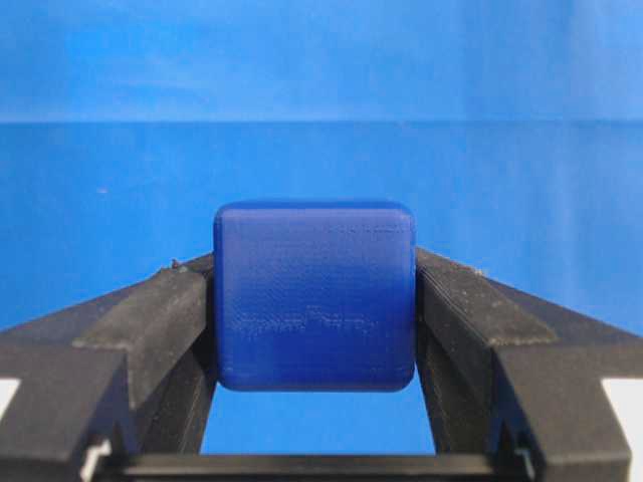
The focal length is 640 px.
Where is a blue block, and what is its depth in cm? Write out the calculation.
Pixel: (315, 294)
Edge pixels: (214, 296), (414, 296)
Size in pixels = 414 − 214 = 200 px
Physical size ≈ 3.8 cm
Distance from the camera = focal length × physical size / size in pixels = 640 × 3.8 / 200 = 12.2 cm
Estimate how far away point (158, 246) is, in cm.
35.5
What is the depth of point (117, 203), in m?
0.356
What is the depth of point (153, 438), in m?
0.123
